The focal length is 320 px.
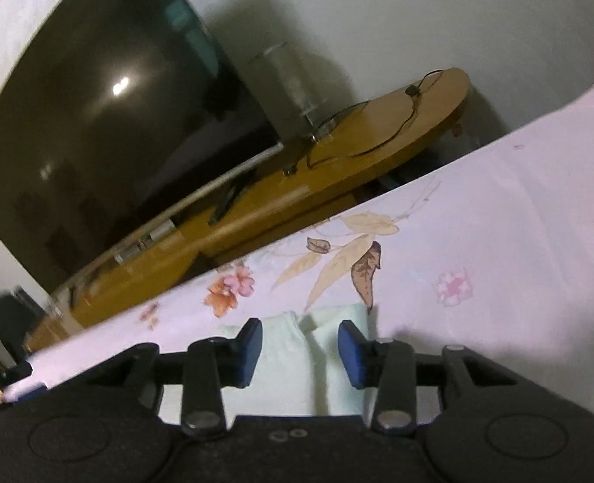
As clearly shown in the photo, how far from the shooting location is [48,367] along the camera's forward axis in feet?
1.467

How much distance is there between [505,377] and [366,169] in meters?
0.532

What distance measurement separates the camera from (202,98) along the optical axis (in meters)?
0.667

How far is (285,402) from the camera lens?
7.04 inches

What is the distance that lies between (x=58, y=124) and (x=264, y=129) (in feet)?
1.947

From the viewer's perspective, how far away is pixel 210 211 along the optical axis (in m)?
0.834

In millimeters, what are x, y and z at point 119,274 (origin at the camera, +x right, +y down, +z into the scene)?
(-561, 101, 922)

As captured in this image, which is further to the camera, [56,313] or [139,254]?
[56,313]

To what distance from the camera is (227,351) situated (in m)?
0.099

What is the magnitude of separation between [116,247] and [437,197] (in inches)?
37.58

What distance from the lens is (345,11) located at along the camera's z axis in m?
0.729

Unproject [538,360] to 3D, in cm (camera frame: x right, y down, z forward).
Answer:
(12.1, 5.8, 12.2)

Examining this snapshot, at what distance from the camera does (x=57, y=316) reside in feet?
3.523

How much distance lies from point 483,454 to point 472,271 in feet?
0.553

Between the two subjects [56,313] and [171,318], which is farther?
[56,313]

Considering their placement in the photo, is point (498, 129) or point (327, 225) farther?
point (498, 129)

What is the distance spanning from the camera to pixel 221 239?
68.3 cm

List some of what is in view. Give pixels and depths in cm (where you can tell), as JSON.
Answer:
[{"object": "cable", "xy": [390, 139]}, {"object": "wooden TV bench", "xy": [308, 189], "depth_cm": 62.3}, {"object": "sheet", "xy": [505, 237], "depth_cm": 19.1}, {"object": "large dark television", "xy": [103, 128], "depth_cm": 70.4}]
